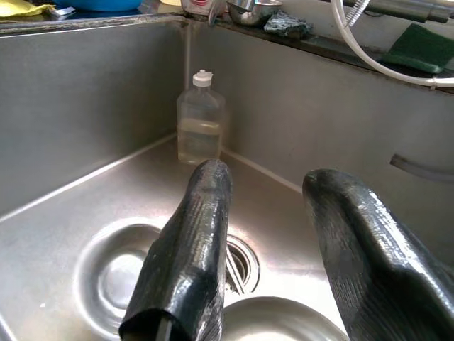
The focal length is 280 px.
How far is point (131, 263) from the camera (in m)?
0.376
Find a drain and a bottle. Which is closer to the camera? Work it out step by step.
Drain: at (238, 263), depth ≈ 38.3 cm
Bottle: at (200, 120), depth ≈ 48.4 cm
Comparison: 38.3 < 48.4
Closer to the camera: drain
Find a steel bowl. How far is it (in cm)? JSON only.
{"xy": [284, 320], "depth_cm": 30.0}
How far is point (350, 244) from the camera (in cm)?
6.6
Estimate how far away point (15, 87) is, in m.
0.325
